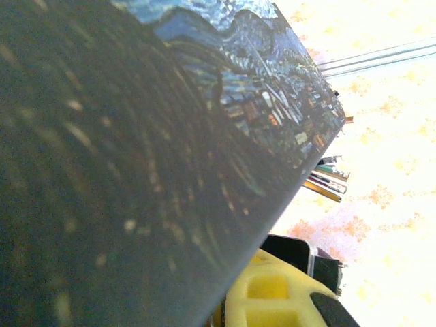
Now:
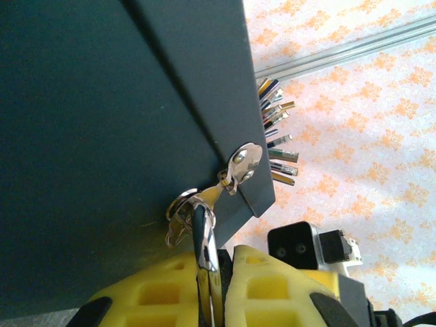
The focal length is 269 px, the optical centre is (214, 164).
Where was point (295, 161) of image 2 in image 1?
[345, 180]
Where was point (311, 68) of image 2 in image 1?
[383, 64]
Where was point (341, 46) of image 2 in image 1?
[425, 41]
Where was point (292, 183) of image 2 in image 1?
[339, 200]
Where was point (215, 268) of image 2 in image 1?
moved
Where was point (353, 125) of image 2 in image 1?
[423, 133]
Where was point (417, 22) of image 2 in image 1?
out of view
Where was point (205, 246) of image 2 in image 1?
moved
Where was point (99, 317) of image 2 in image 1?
on the gripper
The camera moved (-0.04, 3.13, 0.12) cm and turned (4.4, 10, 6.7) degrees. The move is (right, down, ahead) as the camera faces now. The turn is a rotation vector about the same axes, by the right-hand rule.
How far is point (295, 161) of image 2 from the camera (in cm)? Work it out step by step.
Match in image 1: (345, 180)
Lens distortion: small
Corrected for the turn = (345, 180) rotated by (-4.4, -10, -6.7) degrees = (294, 187)
Parallax in y = 187 - 161 = 26 px
Pixels from centre = 187 - 164 = 23 px
Depth = (focal length * move down - pixels from centre * move ahead) / parallax = (269 * 3.13 - 23 * 0.12) / 26 = (841.97 - 2.76) / 26 = 839.21 / 26 = 32.3 cm
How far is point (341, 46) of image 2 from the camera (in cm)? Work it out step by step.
Match in image 1: (425, 41)
Lens distortion: small
Corrected for the turn = (425, 41) rotated by (-4.4, -10, -6.7) degrees = (341, 58)
Parallax in y = 58 - 46 = 12 px
Pixels from centre = 58 - 164 = -106 px
Depth = (focal length * move down - pixels from centre * move ahead) / parallax = (269 * 3.13 - (-106) * 0.12) / 12 = (841.97 - (-12.72)) / 12 = 854.69 / 12 = 71.2 cm
